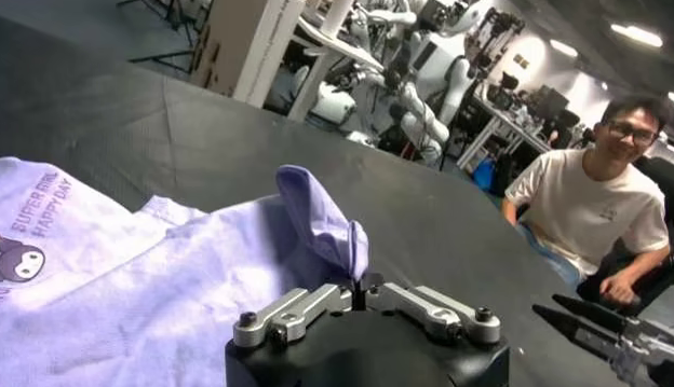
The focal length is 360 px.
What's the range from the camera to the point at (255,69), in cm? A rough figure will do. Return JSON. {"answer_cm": 118}
